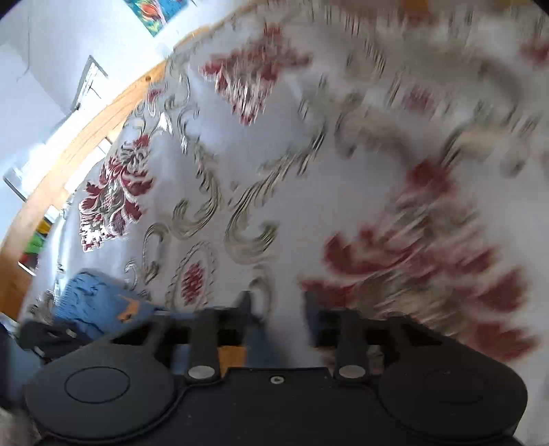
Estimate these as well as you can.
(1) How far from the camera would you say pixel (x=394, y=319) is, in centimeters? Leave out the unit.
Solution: 8.5
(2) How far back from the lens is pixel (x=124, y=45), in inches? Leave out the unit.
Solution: 25.4
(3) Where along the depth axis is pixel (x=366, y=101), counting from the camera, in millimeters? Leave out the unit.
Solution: 191
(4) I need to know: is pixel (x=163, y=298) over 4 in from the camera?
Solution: yes
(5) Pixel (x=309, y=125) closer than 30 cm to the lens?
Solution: yes
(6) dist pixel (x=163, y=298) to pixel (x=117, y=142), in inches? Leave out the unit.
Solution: 11.6
